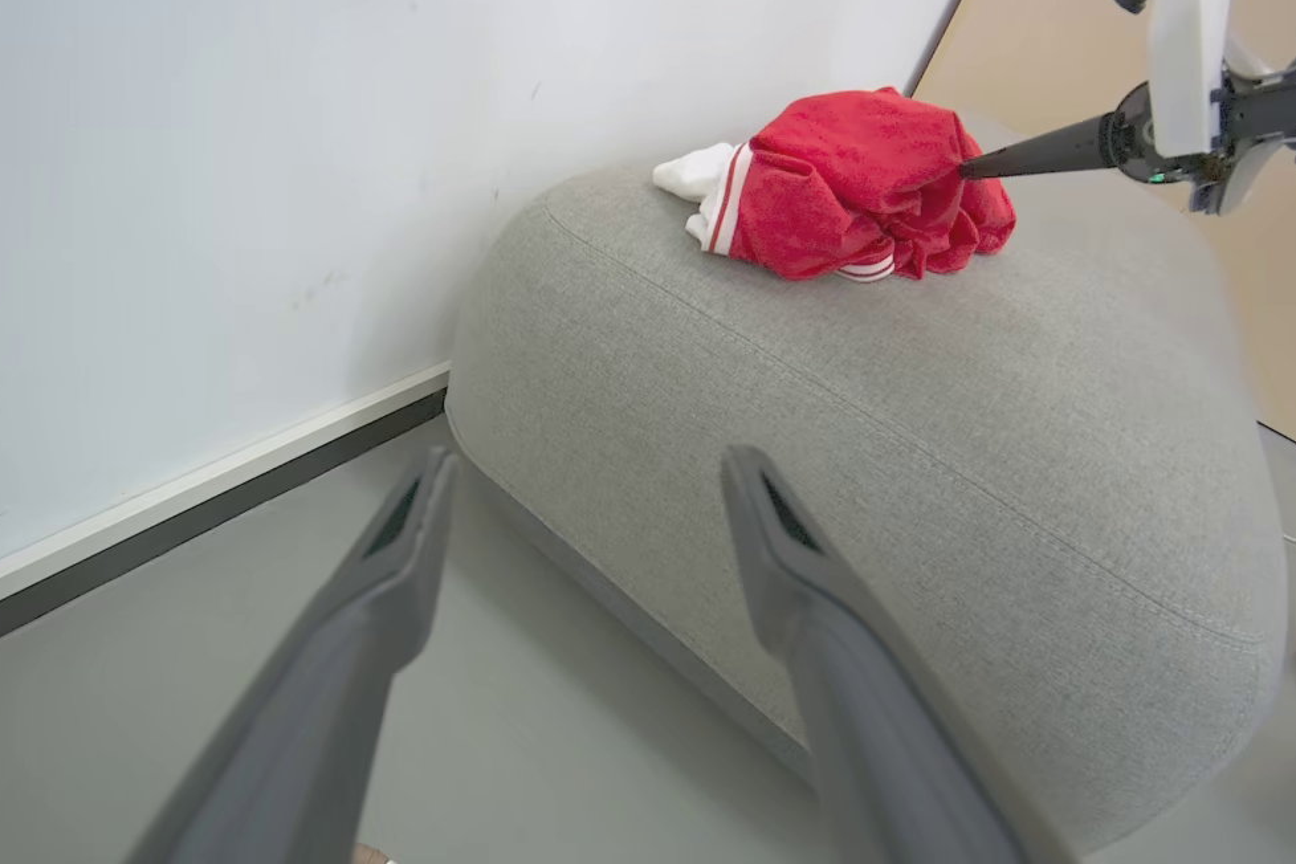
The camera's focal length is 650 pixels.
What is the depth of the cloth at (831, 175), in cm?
39.0
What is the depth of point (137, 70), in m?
0.34
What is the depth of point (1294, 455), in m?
1.15
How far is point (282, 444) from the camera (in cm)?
57.3
